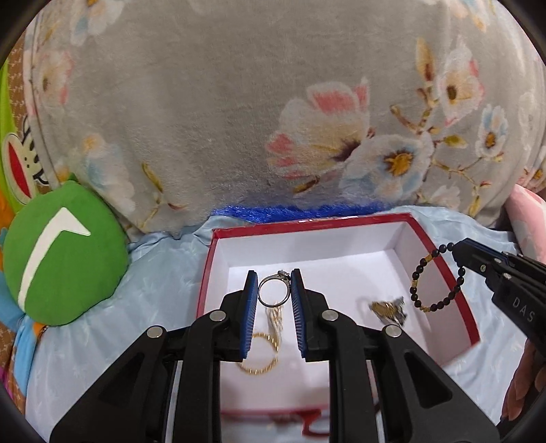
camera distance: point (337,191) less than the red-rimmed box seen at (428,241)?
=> No.
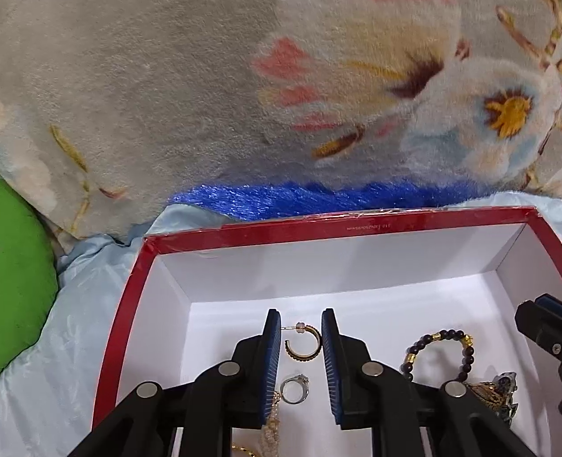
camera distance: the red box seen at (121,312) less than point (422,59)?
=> Yes.
